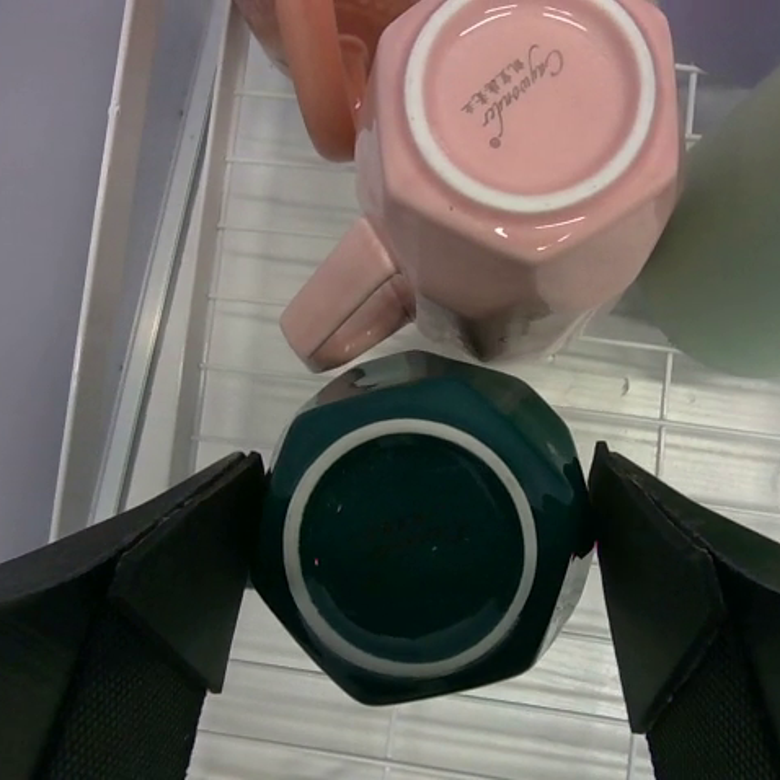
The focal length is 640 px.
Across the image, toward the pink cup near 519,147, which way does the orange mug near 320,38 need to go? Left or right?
right

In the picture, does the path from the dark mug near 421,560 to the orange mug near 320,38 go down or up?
up

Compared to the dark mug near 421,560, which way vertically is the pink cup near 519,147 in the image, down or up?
up

